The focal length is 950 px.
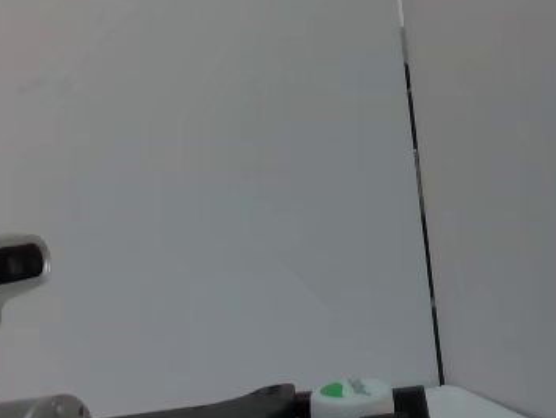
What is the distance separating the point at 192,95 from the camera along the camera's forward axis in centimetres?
83.2

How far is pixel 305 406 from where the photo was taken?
14.56 inches

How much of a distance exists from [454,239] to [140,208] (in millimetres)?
287

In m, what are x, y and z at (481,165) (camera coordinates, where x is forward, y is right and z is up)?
(0.817, 0.177, 0.038)

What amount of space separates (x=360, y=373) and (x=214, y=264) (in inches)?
7.16

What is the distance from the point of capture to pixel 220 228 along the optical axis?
0.85m

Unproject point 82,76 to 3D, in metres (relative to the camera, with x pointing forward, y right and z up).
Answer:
(0.800, -0.160, 0.109)

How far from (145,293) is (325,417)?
490mm

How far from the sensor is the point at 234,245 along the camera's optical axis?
33.71 inches

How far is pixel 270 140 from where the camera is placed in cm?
86.0

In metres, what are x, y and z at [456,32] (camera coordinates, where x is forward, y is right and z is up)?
(0.819, 0.155, 0.154)

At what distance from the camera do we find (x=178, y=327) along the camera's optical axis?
0.84 metres

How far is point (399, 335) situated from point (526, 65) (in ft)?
1.01

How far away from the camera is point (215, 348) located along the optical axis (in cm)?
85.7

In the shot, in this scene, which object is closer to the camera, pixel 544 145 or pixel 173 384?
pixel 544 145

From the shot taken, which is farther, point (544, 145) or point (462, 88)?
point (462, 88)

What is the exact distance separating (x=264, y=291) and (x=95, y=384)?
0.543ft

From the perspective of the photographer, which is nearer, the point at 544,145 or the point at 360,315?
the point at 544,145

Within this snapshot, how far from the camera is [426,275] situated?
92.5 centimetres

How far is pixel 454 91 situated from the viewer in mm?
837

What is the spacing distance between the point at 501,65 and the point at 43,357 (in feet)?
1.47
